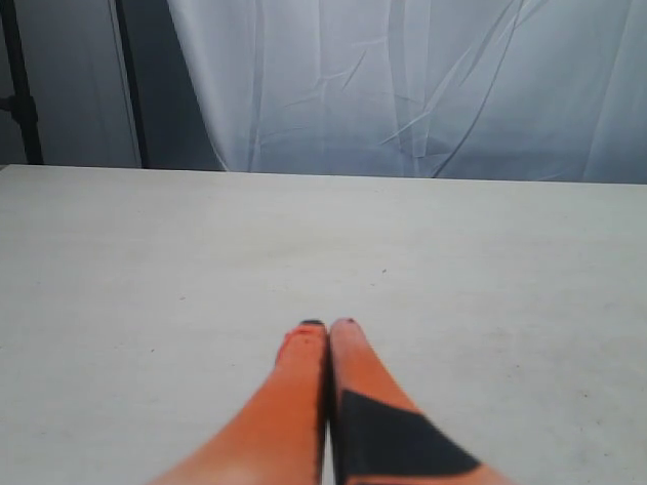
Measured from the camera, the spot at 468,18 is 0.669 m away.
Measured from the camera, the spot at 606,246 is 0.551 m away.
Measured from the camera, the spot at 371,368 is 0.093 m away.
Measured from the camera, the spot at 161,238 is 0.531 m away.
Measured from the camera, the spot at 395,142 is 0.760 m away.
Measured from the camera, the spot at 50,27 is 0.920 m away.
